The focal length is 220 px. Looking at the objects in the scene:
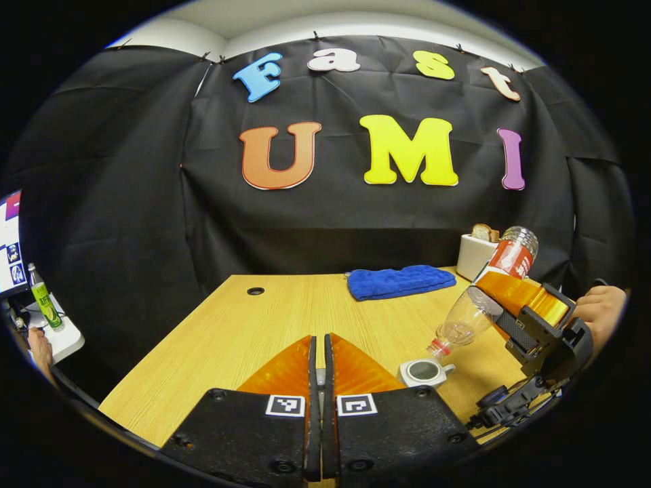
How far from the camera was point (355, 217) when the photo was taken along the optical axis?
2.251 ft

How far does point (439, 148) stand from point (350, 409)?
31.50 inches

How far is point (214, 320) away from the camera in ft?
1.369

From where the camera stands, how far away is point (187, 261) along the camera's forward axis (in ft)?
2.318

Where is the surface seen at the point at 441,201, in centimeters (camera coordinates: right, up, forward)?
(39.2, 16.3, 64.3)

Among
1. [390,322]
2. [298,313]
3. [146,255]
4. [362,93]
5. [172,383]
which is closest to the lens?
[172,383]

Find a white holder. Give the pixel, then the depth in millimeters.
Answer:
(475, 253), 561 millimeters

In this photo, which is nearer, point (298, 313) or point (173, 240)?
point (298, 313)

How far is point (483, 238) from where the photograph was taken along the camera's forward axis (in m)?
0.551

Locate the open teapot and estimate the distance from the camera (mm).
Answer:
(424, 372), 204 mm

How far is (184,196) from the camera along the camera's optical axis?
689 millimetres

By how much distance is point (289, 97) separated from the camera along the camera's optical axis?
0.655 meters

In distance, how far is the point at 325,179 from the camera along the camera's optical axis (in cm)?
68.0

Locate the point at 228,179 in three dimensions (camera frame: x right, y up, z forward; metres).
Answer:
(-0.346, 0.265, 0.689)

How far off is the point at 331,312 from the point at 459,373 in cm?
32.1

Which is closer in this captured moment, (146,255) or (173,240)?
(146,255)

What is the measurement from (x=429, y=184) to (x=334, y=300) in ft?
1.695

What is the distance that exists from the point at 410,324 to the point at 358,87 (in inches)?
34.90

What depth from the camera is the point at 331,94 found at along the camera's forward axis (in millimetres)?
630

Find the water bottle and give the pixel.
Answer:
[468, 318]

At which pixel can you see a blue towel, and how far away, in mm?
[399,280], 597 mm
